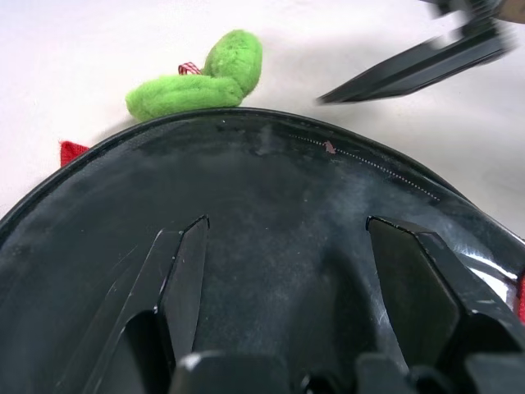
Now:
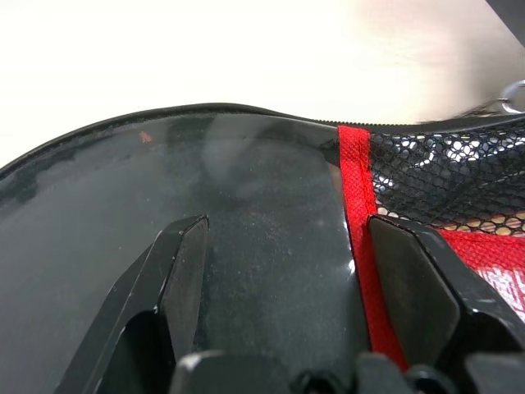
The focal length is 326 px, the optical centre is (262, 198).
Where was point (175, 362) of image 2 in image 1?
on the gripper
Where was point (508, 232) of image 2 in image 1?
out of view
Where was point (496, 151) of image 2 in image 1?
out of view
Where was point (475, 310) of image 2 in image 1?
on the gripper
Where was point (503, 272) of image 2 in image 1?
out of view
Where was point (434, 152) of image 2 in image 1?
out of view
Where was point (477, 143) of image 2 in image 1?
out of view
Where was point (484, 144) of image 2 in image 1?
out of view
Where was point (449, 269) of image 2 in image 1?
on the gripper
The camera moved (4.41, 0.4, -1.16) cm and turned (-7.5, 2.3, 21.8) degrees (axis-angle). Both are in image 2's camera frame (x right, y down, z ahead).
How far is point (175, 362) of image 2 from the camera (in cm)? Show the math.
Same point in image 1: it moves with the camera, so can't triangulate
Depth by eye: about 6.9 cm
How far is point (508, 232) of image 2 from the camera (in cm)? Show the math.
Same point in image 1: out of view, so can't triangulate
Depth by eye: about 10.0 cm
